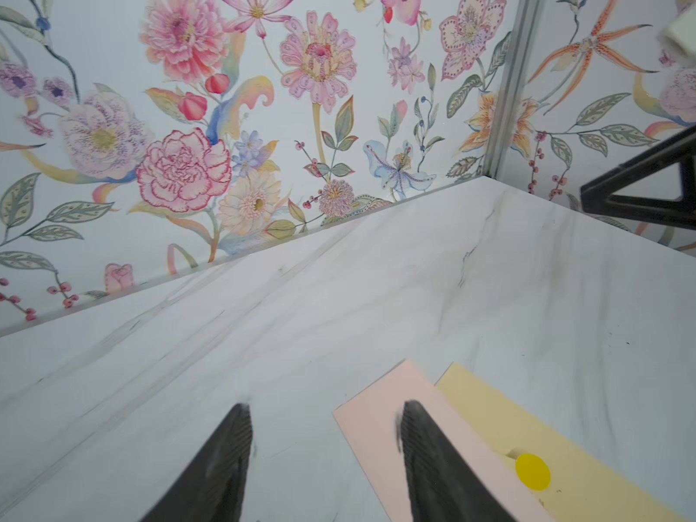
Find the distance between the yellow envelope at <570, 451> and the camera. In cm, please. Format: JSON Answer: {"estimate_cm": 29}
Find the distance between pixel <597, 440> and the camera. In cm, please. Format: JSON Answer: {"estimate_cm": 30}
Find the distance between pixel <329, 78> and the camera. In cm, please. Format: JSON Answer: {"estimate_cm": 54}
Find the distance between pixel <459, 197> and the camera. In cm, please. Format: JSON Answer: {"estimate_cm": 70}
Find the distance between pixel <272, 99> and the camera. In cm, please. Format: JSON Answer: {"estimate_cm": 50}
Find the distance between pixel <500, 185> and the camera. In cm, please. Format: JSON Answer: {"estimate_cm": 74}
